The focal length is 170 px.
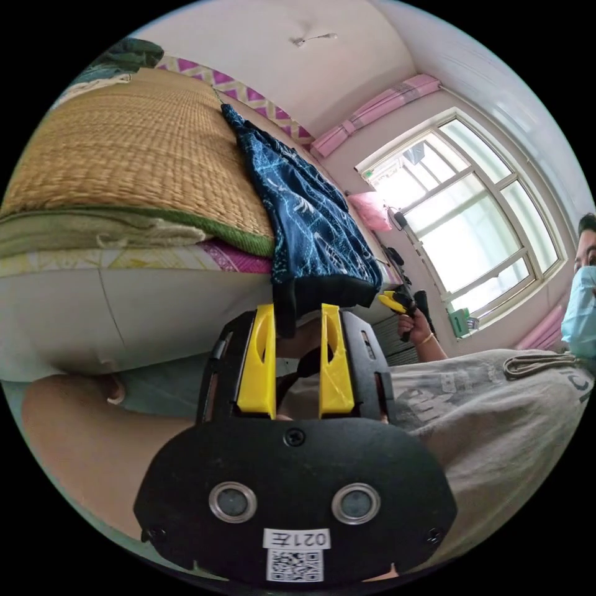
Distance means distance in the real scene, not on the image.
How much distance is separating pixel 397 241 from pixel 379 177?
1160 millimetres

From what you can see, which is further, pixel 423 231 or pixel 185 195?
pixel 423 231

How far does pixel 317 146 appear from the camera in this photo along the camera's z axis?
2.228 m

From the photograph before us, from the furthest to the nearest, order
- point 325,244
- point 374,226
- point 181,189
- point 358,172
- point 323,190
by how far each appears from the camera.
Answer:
point 358,172 → point 374,226 → point 323,190 → point 325,244 → point 181,189

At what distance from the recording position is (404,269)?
2041 mm

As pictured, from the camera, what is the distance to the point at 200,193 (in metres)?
0.147

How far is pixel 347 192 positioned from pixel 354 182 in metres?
0.245

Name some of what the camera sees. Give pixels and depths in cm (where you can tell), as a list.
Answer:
- pink bag (370, 210): 150.9 cm
- blue patterned long sleeve (305, 210)
- grey shirt (496, 411)
- woven straw mat (125, 143)

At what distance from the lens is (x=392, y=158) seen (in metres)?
1.988

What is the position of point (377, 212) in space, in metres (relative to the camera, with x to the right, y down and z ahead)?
(0.752, -0.924, 1.523)

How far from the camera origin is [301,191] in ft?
1.331

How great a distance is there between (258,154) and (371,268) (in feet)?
1.909

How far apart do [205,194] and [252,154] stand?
196 millimetres

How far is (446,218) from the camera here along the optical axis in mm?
1746

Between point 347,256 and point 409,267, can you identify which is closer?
point 347,256

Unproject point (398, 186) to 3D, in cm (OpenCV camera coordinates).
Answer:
(145.3, -177.6, 205.7)

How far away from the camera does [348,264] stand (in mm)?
500

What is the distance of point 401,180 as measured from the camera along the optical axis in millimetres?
2012
